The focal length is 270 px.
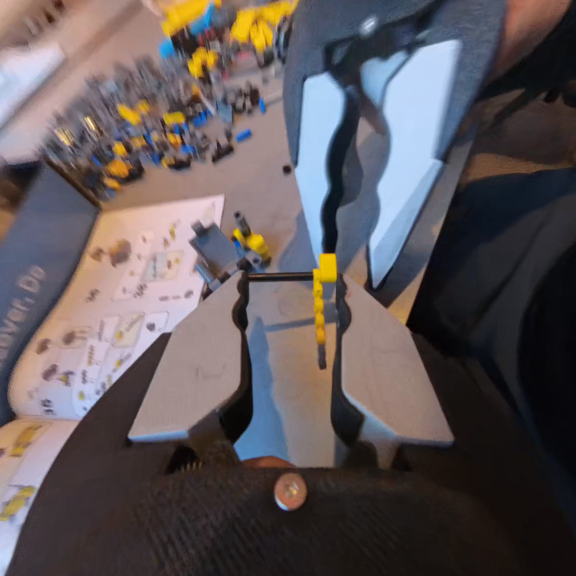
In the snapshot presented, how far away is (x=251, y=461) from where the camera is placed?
5.61 inches

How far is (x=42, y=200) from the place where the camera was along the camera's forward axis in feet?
0.725

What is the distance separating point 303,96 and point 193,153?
168 millimetres

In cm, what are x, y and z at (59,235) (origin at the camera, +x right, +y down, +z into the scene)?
(-18.8, -4.2, 23.2)

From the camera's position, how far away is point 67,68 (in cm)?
45.5

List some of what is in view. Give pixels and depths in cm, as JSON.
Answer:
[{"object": "yellow beam", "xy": [320, 313], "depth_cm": 14.1}, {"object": "black axle", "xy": [280, 275], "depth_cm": 15.4}]

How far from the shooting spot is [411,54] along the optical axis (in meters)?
0.114

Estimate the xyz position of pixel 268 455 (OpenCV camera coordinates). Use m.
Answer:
(-0.010, 0.092, 0.144)

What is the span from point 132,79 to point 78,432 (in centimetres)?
44.7

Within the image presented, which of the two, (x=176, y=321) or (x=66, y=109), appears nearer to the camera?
(x=176, y=321)

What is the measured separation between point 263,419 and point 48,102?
53.7 cm

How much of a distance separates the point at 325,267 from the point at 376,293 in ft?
0.172

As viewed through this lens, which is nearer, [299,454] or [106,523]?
[106,523]

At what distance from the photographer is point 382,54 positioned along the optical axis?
132mm

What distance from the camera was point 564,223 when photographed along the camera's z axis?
25.5 centimetres

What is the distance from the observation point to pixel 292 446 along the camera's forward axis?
0.472ft

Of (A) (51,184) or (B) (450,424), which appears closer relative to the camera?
(B) (450,424)

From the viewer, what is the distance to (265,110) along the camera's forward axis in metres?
0.287
